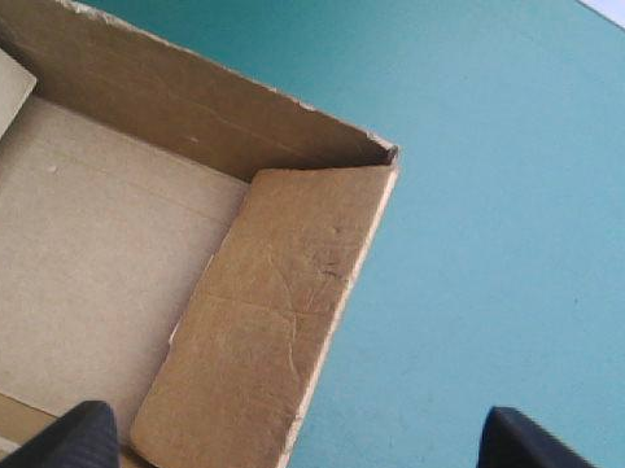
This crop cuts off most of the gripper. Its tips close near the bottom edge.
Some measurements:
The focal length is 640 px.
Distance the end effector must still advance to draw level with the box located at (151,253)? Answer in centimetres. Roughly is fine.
About 27 cm
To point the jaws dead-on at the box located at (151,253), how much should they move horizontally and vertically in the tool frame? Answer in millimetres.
89 mm left / 51 mm down
